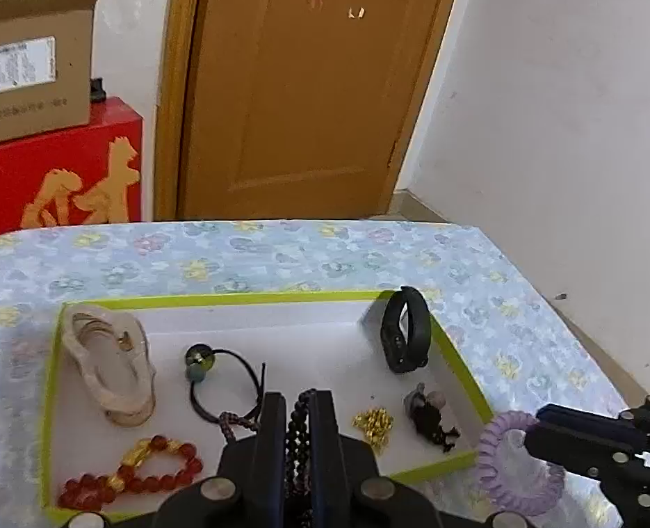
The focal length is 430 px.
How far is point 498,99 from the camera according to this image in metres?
1.261

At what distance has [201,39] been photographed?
789mm

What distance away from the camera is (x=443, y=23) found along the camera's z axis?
1.221 meters

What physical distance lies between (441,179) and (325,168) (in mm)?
488

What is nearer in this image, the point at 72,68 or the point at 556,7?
the point at 72,68

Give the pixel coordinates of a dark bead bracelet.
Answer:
(298,469)

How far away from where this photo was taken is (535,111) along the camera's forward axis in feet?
3.841

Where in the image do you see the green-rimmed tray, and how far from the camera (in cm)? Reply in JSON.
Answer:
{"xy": [232, 300], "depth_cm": 30.1}

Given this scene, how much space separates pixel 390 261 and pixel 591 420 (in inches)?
11.80

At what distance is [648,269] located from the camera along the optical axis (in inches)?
39.02

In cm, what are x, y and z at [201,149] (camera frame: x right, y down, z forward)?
(-29.0, -27.6, 96.2)

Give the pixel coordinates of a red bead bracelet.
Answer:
[135,473]

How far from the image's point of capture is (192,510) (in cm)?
6.2

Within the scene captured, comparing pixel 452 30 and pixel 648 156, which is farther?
pixel 452 30

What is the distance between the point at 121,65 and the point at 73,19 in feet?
0.792

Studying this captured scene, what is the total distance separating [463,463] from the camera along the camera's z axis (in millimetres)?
247

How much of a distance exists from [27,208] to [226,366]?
1.937 feet

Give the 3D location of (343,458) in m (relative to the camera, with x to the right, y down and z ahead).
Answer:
(0.004, 0.041, 0.084)

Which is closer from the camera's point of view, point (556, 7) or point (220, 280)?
point (220, 280)

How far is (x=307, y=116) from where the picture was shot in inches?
44.20
